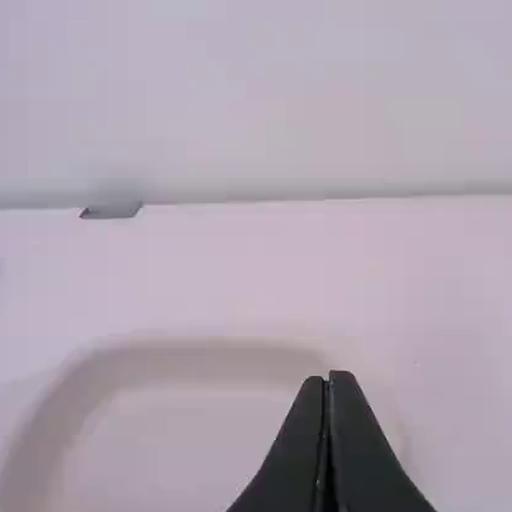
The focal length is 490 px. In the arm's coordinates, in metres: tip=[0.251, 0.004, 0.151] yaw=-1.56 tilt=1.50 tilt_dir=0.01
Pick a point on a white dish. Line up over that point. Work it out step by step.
White dish: at (166, 414)
Spot straight below the gripper: below the picture
Error right in the picture ≈ -0.110 m
Error up in the picture ≈ 0.147 m
Picture right, in the arm's axes = (cos(yaw), sin(yaw)) = (cos(-1.56), sin(-1.56)) = (0.011, -1.000)
Picture up, in the arm's axes = (-sin(yaw), cos(yaw)) = (1.000, 0.011)
Move = error right × picture right + error up × picture up = -0.110 × (0.011, -1.000) + 0.147 × (1.000, 0.011) = (0.146, 0.112) m
Target = tip + move = (0.251, 0.004) + (0.146, 0.112) = (0.397, 0.116) m
Distance to move = √(0.146² + 0.112²) = 0.184 m
Already lined up (within 0.02 m)? 0.184 ≥ 0.02, so no
